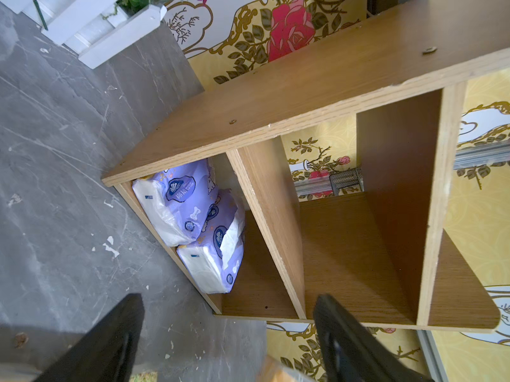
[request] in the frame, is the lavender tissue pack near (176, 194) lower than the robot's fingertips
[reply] no
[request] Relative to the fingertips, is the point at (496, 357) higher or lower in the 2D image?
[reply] lower
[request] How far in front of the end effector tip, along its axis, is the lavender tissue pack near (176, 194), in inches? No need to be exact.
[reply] 7
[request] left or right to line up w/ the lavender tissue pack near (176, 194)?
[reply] left
